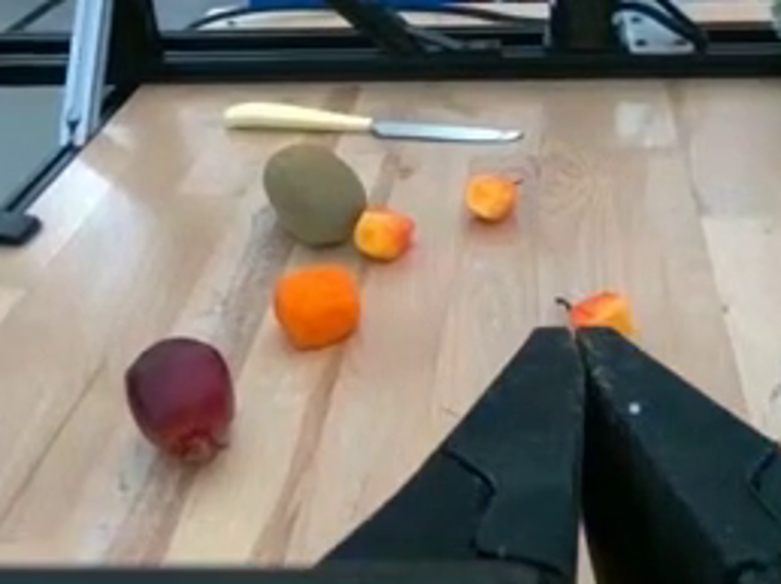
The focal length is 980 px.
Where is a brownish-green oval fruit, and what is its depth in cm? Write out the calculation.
Location: (310, 183)
Edges: (267, 195), (364, 195)
Apparent span = 364 - 267 = 97 px
Real span ≈ 5.6 cm
Depth = focal length × real span / apparent span = 980 × 5.6 / 97 = 56.6 cm
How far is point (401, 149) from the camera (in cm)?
66.7
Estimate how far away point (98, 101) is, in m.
0.72
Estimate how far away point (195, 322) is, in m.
0.51
